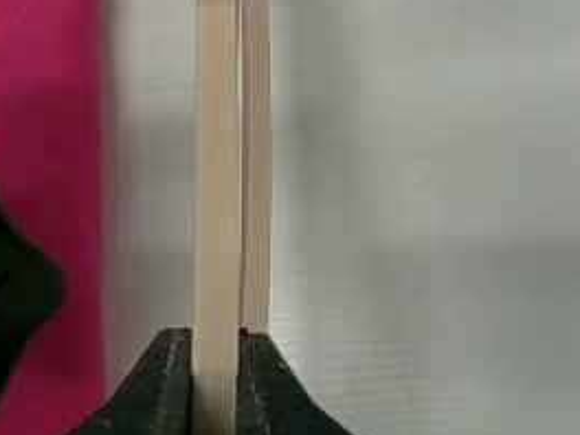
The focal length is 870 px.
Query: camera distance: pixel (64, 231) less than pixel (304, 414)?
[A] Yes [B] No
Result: [B] No
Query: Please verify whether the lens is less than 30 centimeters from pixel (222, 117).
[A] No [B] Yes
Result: [B] Yes
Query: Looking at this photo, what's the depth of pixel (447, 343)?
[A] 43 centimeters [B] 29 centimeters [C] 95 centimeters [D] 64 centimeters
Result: [B] 29 centimeters
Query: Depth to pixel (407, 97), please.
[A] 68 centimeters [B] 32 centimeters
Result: [B] 32 centimeters
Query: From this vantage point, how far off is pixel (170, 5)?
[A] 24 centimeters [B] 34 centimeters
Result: [B] 34 centimeters
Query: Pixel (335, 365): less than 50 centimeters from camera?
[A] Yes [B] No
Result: [A] Yes
